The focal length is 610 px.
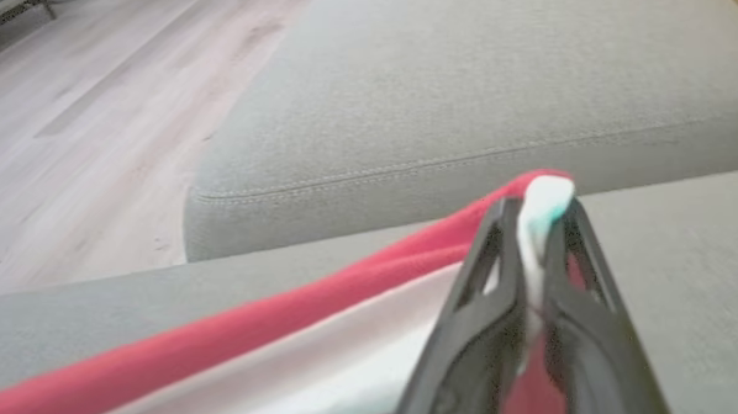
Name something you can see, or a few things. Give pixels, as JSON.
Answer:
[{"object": "garment", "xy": [106, 413]}]

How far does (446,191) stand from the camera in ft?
1.60

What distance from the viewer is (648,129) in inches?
16.98

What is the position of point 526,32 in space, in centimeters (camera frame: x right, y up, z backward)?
(14.6, 16.6, -55.6)

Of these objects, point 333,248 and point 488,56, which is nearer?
point 333,248

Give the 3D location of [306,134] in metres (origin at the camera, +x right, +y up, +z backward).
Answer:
(-0.051, 0.062, -0.550)

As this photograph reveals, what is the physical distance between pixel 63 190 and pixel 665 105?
1.36 meters

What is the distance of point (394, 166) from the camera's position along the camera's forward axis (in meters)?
0.50

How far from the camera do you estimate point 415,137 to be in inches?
19.81

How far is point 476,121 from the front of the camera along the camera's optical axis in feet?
1.60

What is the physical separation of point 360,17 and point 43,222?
3.113 feet

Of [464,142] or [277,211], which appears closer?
[464,142]

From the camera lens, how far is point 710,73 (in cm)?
44.3

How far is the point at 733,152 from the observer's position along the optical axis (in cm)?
41.8

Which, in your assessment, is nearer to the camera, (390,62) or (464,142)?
(464,142)

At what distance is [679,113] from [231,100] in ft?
4.37

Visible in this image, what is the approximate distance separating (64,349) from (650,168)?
38.8 centimetres

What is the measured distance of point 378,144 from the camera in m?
0.51
